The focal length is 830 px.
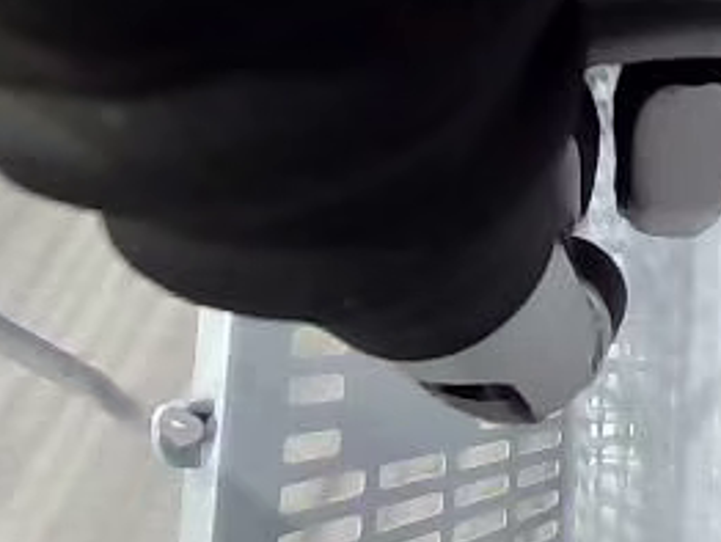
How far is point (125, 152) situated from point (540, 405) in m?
0.060

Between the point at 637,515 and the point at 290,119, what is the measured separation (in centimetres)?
33.1

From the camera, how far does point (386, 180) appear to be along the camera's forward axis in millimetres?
61

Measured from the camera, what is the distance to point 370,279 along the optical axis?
7.1 cm

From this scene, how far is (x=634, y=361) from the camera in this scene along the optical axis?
0.344 meters

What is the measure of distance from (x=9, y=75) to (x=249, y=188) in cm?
1.6

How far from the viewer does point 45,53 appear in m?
0.054

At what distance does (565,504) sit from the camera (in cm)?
35.3

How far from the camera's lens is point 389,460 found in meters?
0.269

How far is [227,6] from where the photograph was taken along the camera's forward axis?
0.049 metres

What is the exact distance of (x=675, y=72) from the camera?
3.24 inches

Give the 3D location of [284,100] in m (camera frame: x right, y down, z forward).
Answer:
(-0.005, -0.011, 0.054)

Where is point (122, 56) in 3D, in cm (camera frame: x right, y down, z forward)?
(-1.4, -1.3, 5.2)

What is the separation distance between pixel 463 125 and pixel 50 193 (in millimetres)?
31

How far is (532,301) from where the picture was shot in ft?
0.273

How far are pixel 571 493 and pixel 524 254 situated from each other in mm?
303

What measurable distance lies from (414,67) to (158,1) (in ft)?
0.051

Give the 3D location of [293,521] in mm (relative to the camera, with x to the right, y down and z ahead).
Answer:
(-17, 69, 240)
